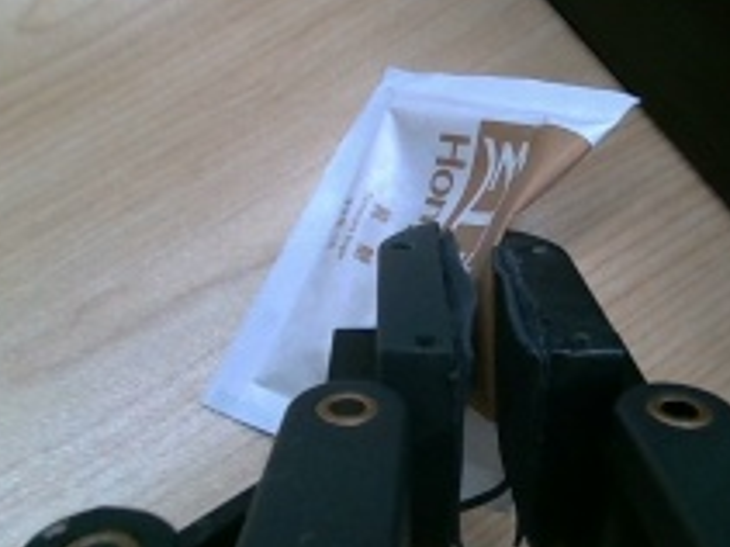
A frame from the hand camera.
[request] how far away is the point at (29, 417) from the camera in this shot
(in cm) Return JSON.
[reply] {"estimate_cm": 11.4}
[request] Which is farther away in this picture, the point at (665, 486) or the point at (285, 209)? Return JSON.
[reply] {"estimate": "point at (285, 209)"}
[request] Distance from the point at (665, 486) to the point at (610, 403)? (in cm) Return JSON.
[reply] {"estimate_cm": 1.5}
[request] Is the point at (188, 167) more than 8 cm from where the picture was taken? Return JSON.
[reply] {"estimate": true}
